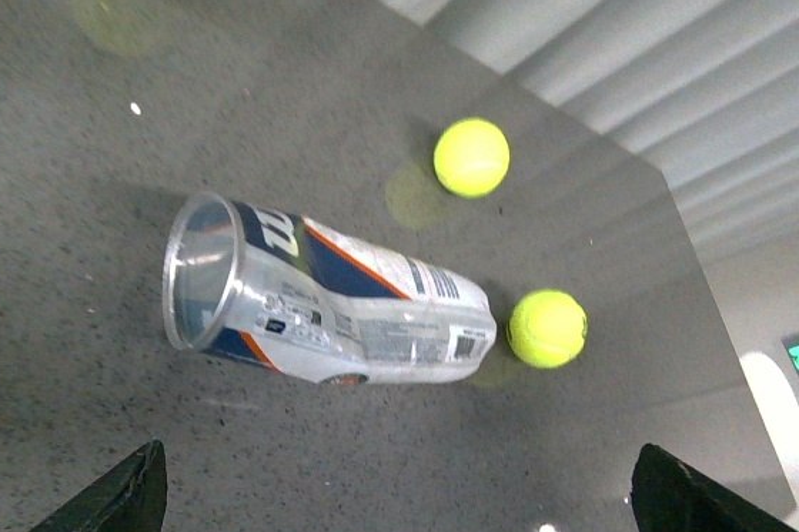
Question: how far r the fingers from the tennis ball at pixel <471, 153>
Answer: ~0.446 meters

